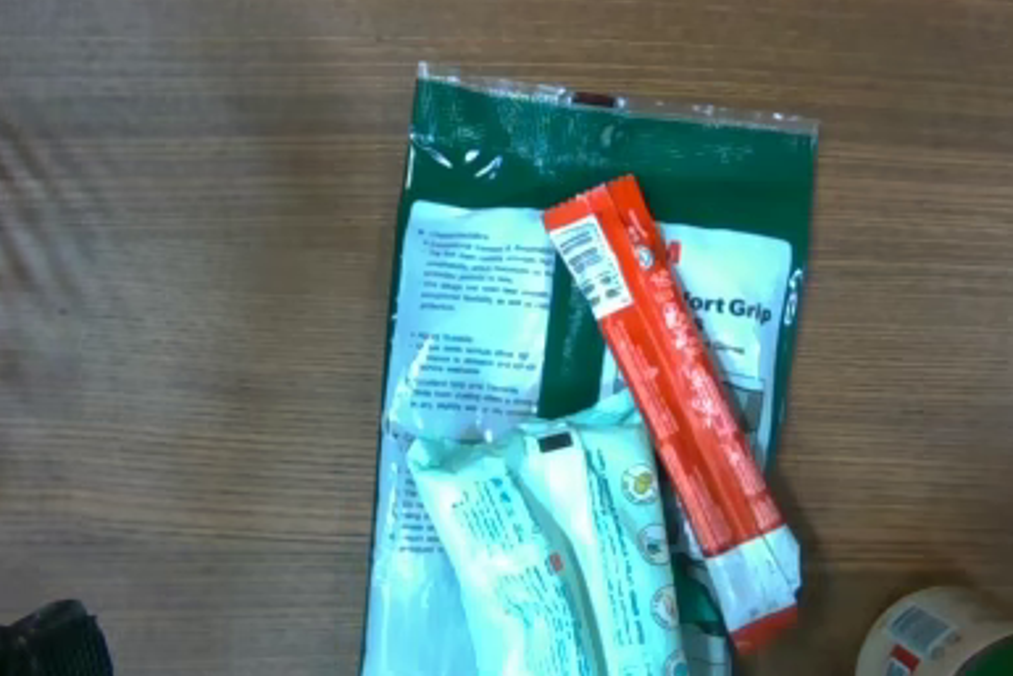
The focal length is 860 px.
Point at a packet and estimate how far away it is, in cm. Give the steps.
Location: (543, 506)
Edge pixels: (470, 622), (671, 579)
Apparent size = sqrt((671 - 470)^2 + (622 - 579)^2) = 206 px
Actual size ≈ 6.2 cm
Depth = focal length * actual size / apparent size = 860 * 6.2 / 206 = 25.9 cm
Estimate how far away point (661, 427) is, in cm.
27.0
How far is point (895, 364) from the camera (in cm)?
30.6
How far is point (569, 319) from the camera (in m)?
0.282
